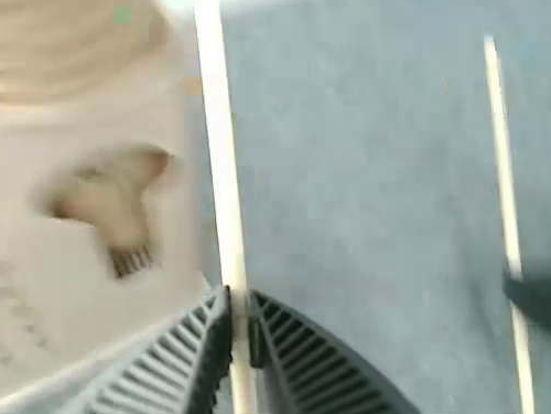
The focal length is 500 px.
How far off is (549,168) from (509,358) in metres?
0.16

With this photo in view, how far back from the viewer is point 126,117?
156mm

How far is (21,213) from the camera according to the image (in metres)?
0.16

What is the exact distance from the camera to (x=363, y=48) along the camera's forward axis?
0.45m

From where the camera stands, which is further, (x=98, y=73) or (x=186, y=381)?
(x=98, y=73)

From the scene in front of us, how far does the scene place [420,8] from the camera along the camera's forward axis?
500 millimetres

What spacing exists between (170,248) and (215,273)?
0.265 ft

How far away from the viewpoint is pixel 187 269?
237 millimetres

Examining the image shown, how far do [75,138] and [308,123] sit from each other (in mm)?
248

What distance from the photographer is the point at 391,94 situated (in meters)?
0.41

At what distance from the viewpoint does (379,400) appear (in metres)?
0.09

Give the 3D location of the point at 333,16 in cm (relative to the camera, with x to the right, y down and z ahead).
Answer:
(5.5, -18.2, 48.1)

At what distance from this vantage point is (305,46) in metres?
0.45

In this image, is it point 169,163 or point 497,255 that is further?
point 497,255

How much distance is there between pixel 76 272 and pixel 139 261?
26 mm

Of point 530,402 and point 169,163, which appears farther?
point 530,402

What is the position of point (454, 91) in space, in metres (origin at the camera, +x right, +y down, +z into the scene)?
(0.149, -0.096, 0.414)

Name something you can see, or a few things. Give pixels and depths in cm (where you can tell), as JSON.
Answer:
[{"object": "basket", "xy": [38, 253], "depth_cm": 17.9}, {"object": "wooden chopstick", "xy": [215, 141]}]
